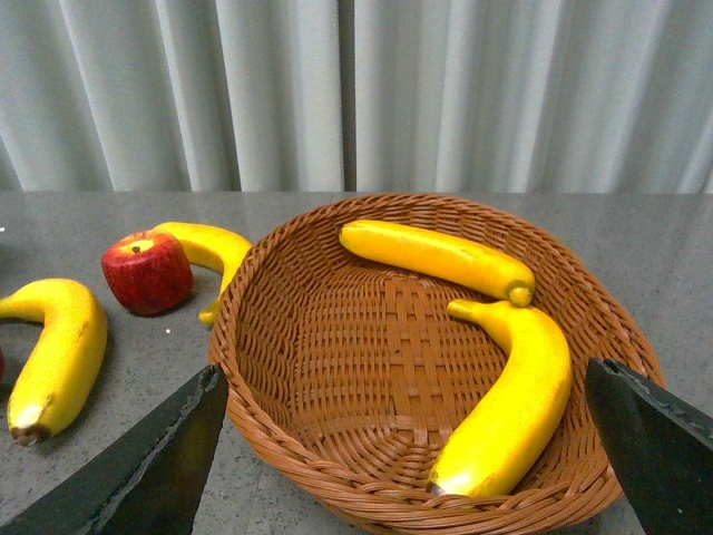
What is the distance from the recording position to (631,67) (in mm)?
574

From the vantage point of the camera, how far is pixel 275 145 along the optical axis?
65.4 centimetres

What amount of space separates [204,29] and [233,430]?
20.80 inches

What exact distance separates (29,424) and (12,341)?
145mm

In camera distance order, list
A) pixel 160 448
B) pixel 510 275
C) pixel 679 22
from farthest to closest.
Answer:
pixel 679 22
pixel 510 275
pixel 160 448

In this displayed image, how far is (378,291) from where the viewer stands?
1.306 feet

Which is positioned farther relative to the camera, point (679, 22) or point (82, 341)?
point (679, 22)

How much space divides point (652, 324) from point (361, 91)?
43.7 centimetres

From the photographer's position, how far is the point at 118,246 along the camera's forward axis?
14.75 inches

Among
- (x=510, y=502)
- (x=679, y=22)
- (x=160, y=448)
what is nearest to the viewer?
(x=160, y=448)

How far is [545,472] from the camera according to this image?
23.3 cm

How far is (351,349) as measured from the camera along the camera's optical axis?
331mm

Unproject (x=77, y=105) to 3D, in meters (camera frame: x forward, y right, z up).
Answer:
(0.637, -0.406, 0.243)

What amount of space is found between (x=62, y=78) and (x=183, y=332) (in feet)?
1.609

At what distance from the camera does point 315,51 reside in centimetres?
57.2

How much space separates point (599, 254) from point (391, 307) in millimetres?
268

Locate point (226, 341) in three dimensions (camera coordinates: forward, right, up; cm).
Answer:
(25.7, -7.6, -4.0)

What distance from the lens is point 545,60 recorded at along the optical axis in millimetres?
561

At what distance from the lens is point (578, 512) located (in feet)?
0.546

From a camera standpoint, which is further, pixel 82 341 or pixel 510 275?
pixel 510 275

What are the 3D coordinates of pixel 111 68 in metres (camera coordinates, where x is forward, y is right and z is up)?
(0.587, -0.328, 0.273)

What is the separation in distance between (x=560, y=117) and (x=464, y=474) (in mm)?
573

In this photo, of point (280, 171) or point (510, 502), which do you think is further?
point (280, 171)
